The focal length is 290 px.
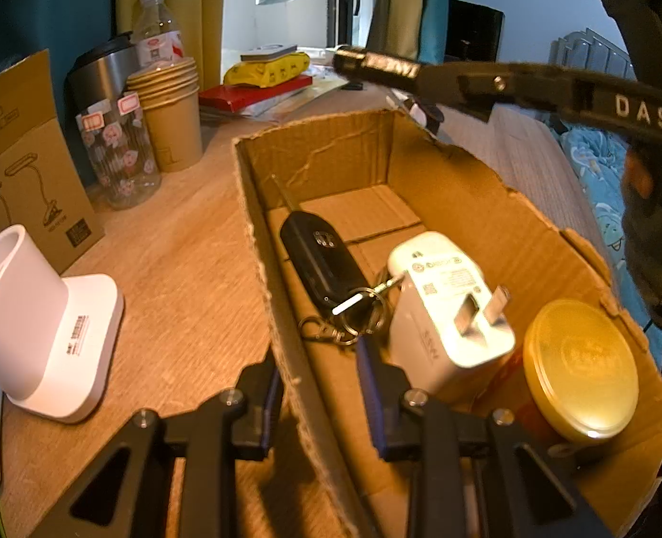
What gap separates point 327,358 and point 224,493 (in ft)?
0.319

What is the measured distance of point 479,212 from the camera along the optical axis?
15.1 cm

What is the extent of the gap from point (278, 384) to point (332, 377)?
0.051 metres

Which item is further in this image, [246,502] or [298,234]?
[298,234]

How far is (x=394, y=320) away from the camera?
12.6 cm

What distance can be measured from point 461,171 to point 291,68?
369mm

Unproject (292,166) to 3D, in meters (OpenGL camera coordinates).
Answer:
(-0.027, 0.073, -0.198)

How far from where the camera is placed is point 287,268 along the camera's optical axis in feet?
0.577

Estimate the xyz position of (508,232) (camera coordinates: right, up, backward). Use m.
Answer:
(0.094, 0.019, -0.134)

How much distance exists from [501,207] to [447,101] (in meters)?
0.064

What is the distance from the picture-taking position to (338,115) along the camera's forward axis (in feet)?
0.604

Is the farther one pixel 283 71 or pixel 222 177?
pixel 283 71

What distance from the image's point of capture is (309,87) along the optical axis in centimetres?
43.5

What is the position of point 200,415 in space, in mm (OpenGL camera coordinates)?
(-36, -40, -67)

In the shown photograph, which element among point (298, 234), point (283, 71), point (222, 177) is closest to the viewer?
point (298, 234)

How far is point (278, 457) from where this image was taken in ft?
0.354

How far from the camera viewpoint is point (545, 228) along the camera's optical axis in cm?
11.0

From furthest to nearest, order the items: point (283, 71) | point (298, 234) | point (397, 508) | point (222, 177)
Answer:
point (283, 71)
point (222, 177)
point (298, 234)
point (397, 508)

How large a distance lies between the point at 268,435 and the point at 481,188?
0.510 feet

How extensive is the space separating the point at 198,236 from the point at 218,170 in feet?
0.333

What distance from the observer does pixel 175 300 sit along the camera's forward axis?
162 mm

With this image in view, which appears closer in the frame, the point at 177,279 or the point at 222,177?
the point at 177,279

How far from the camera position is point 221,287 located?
0.561 feet
